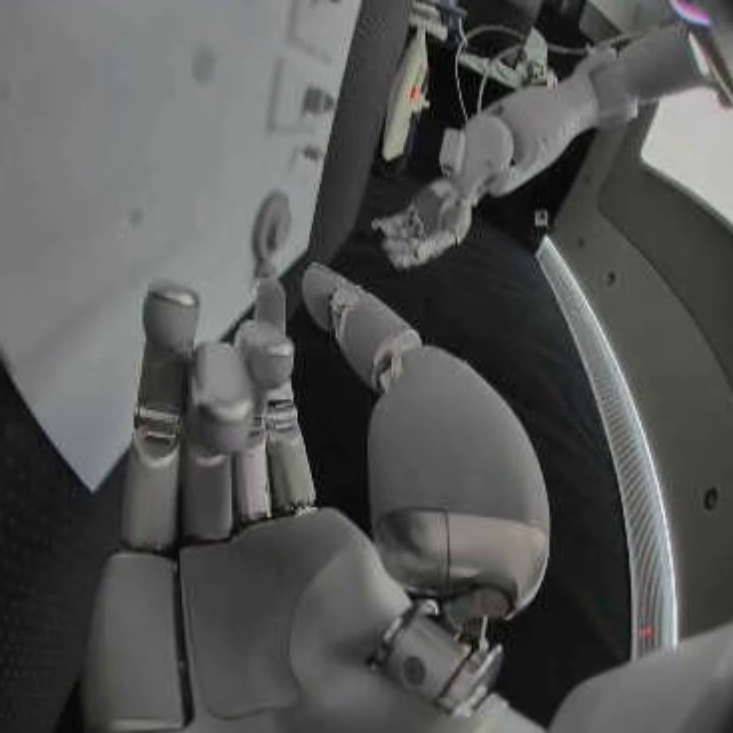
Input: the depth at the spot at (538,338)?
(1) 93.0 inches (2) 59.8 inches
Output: 2
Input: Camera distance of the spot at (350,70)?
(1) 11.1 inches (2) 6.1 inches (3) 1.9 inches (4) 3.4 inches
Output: 1
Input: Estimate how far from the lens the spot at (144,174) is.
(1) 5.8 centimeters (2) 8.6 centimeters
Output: 2
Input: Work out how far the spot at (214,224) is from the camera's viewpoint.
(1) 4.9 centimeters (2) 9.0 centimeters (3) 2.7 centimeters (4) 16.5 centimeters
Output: 4
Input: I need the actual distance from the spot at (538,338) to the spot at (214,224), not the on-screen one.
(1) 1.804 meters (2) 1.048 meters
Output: 1
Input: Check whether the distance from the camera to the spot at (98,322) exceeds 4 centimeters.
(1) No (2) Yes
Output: 2
